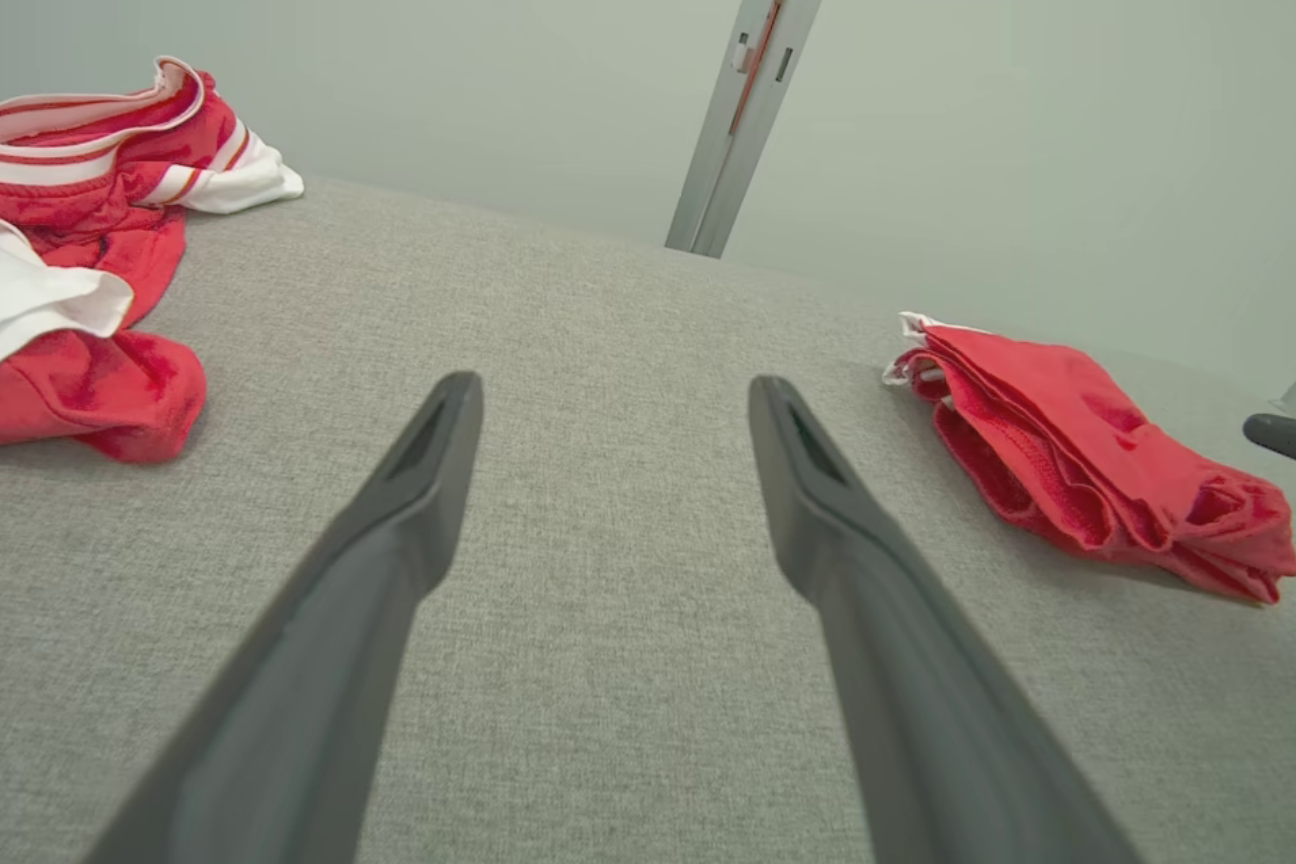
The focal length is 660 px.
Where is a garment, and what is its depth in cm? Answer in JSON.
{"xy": [1082, 449], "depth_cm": 27.0}
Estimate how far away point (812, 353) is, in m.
0.390
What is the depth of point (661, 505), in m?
0.259
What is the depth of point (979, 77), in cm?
73.1
